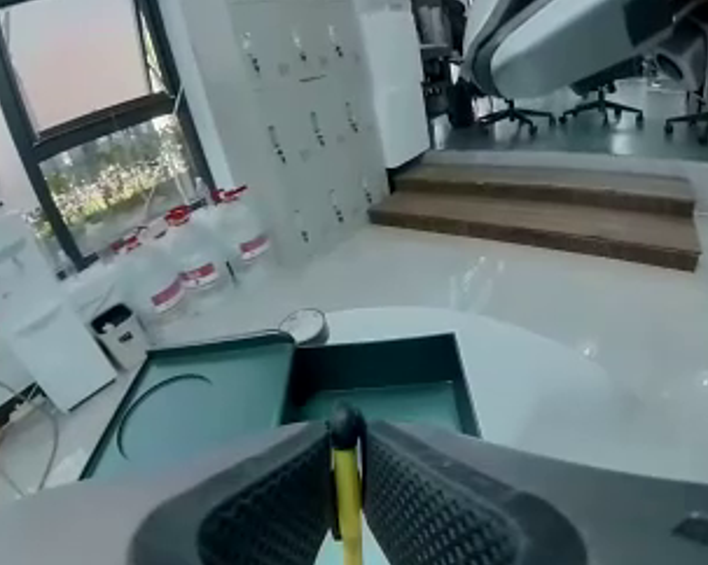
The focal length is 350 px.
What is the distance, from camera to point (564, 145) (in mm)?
2074

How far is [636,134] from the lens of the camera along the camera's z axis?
207.1 centimetres

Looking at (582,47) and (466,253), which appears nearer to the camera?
(582,47)

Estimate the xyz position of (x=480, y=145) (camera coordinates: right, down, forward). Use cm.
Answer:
(94.7, -100.4, 242.6)

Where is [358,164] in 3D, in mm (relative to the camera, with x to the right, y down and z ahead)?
(31, -722, 2076)

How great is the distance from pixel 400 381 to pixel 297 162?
1.645 m

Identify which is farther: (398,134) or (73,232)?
(398,134)

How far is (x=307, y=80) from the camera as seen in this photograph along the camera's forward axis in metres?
1.647

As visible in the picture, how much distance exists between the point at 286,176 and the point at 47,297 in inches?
47.52

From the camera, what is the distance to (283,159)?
1677 mm

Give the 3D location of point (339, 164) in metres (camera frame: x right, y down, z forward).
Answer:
(-0.079, -0.683, 1.961)

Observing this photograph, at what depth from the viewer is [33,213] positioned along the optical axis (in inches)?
53.93

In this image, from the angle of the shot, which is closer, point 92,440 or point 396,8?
point 92,440

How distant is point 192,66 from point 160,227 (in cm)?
91.3

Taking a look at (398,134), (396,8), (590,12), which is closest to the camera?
(590,12)

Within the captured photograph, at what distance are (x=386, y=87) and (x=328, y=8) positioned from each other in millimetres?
624

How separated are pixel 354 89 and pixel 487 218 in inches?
42.34

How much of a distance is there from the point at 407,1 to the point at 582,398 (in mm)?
3669

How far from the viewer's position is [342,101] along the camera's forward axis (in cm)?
185.9

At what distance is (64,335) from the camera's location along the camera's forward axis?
3.868ft

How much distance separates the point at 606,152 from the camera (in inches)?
72.88

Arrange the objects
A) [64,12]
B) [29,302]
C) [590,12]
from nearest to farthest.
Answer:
[590,12], [29,302], [64,12]

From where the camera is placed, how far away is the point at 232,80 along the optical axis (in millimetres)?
1472
